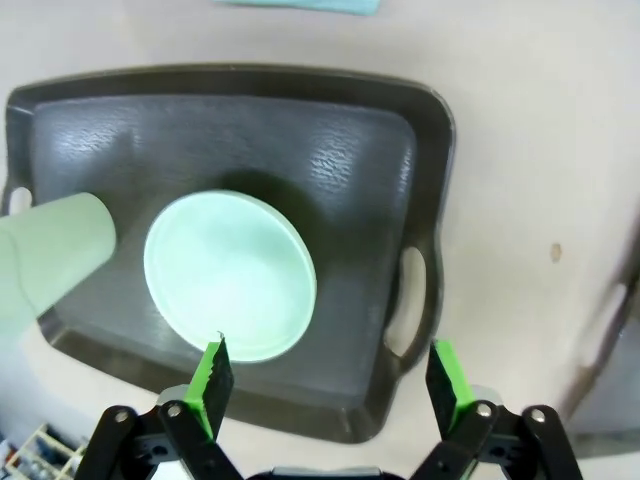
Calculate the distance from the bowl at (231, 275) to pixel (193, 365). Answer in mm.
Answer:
123 millimeters
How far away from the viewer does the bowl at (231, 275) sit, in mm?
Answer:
261 millimeters
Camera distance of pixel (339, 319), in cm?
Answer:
27.2 centimeters
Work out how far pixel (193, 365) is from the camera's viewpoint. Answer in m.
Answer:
0.320 meters
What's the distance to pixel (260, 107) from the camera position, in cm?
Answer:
22.6 centimeters
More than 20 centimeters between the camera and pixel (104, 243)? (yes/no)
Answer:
yes
